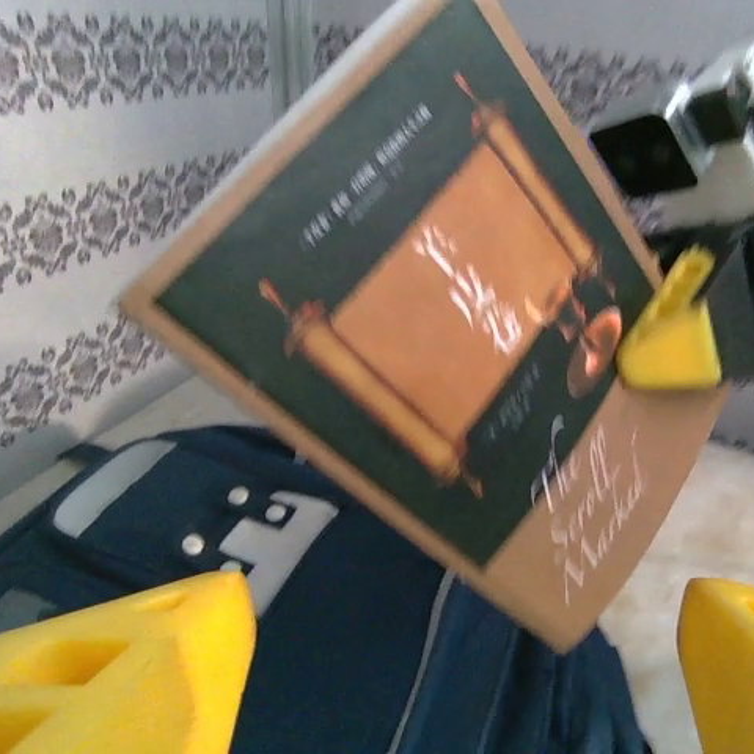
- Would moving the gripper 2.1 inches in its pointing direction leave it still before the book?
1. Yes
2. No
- 1. Yes
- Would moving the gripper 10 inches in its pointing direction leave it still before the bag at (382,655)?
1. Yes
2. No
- 2. No
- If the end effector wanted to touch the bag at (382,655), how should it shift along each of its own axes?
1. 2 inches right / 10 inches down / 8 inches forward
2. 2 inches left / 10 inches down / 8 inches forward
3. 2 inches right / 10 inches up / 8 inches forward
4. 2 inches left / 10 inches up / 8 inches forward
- 2. 2 inches left / 10 inches down / 8 inches forward
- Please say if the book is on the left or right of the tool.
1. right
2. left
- 2. left
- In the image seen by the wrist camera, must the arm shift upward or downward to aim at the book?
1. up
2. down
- 1. up
